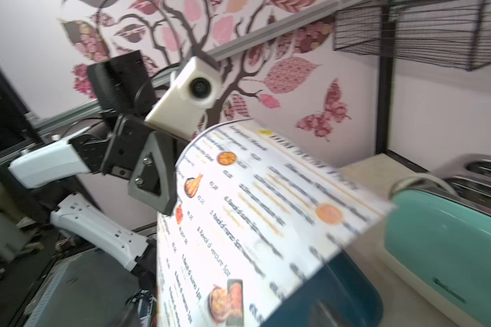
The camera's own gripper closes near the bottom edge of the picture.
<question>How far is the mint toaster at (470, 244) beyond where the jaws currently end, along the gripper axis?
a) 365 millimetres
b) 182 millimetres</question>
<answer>b</answer>
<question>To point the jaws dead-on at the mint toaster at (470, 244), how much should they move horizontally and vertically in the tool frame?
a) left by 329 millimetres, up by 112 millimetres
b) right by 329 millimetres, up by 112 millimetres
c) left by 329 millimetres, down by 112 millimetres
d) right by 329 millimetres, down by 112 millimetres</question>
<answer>d</answer>
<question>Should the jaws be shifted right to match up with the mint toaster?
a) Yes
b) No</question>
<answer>a</answer>
